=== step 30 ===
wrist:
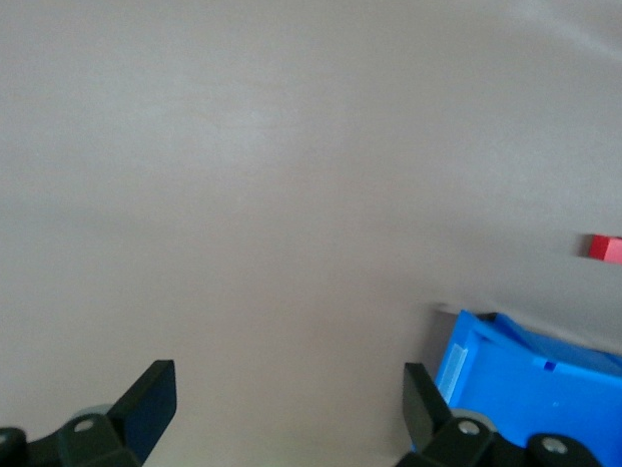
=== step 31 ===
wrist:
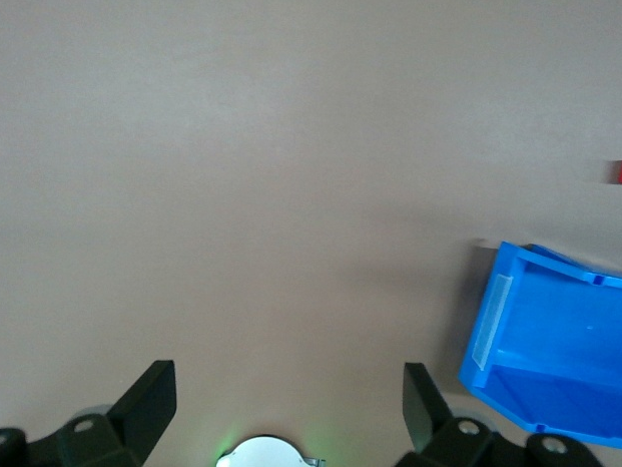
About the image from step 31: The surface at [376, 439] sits 0.705m from the camera.
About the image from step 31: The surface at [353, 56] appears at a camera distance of 0.572m.
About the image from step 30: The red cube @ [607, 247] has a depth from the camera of 0.535m.
